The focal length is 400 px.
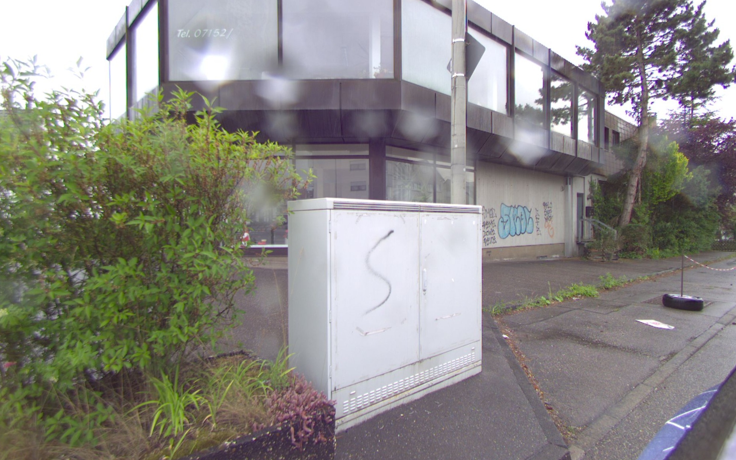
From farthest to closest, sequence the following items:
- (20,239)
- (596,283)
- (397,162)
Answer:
(397,162) > (596,283) > (20,239)

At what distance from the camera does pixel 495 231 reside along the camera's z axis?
558 inches

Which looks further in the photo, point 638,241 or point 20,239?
point 638,241

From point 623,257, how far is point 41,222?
1922cm

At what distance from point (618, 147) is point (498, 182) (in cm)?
916

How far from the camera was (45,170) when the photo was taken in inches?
60.6

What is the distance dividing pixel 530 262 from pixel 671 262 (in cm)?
717

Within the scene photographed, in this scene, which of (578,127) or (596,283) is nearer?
(596,283)

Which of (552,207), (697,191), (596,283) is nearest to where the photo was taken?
(596,283)

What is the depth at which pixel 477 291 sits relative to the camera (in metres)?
7.92

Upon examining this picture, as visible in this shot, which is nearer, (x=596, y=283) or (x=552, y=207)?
(x=596, y=283)

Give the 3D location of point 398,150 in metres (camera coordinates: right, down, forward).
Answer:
(1.01, -2.53, 13.07)

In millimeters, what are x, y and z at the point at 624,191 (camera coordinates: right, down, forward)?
(12853, -1884, 19998)

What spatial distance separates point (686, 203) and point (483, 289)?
18.0 m

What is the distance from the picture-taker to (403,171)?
11.3 m

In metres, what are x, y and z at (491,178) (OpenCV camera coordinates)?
(4.34, -1.75, 13.94)

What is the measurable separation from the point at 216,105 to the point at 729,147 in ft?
103

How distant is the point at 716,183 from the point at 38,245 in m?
32.0

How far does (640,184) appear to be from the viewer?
1860cm

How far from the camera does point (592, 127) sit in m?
17.7

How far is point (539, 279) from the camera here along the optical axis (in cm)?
981

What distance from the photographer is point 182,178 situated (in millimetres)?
1944

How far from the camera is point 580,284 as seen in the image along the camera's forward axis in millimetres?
8954
